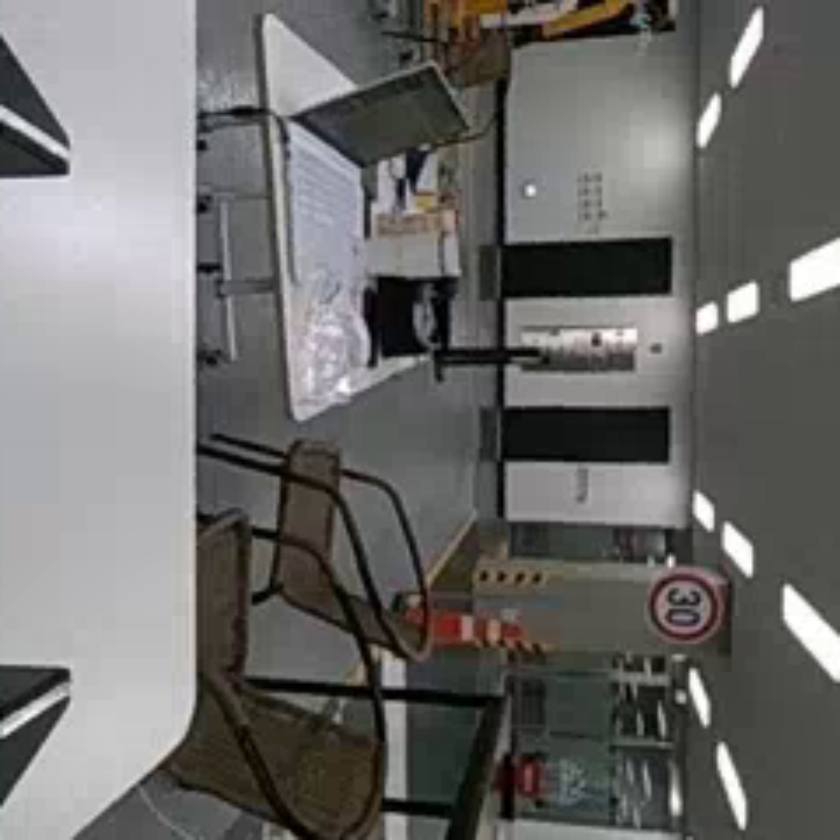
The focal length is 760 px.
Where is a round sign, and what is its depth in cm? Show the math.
Location: (684, 603)
Endpoints: (649, 607), (722, 607)
Size in the image = 722 - 649 = 73 px
Actual size ~ 44.8 cm
Depth = focal length * actual size / size in the image = 760 * 44.8 / 73 = 466.4 cm
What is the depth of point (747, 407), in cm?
707.0
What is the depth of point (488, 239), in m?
10.210
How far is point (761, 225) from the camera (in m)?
6.634
